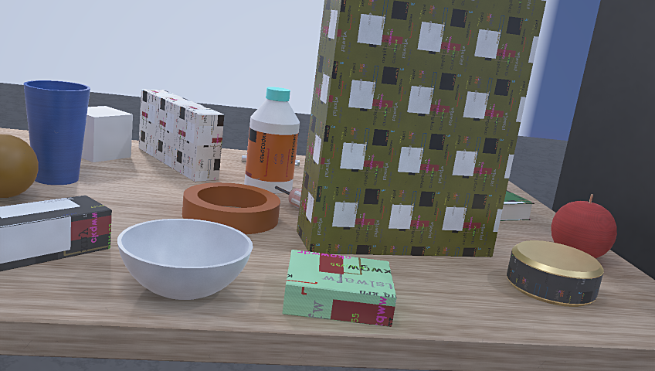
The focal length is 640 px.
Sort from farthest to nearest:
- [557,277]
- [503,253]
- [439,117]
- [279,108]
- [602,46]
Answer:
[602,46] → [279,108] → [503,253] → [439,117] → [557,277]

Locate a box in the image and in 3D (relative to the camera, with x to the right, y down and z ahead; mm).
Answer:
(339, 288), at (9, 80, 498)

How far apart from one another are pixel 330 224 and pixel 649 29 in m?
0.60

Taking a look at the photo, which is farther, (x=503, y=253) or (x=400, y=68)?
(x=503, y=253)

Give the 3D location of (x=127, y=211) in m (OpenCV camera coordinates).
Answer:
(-0.213, 0.028, 0.681)

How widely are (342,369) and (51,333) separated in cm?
123.9

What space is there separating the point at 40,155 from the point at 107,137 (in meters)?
0.14

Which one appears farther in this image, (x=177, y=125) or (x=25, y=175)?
(x=177, y=125)

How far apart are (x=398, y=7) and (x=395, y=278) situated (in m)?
0.25

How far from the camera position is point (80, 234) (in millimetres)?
554

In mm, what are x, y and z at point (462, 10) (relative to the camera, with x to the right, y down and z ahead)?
(126, -164, 597)

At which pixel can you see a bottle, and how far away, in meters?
(273, 143), 0.793 meters

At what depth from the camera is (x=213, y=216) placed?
0.65 metres

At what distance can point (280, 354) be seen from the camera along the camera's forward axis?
48.2cm

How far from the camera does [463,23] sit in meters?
0.60

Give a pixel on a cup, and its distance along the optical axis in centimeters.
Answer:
[56, 128], 71.1 centimeters

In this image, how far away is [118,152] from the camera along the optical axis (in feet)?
2.86

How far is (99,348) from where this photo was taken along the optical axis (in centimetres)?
46.0

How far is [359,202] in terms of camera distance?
0.63 m

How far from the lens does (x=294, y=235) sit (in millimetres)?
676
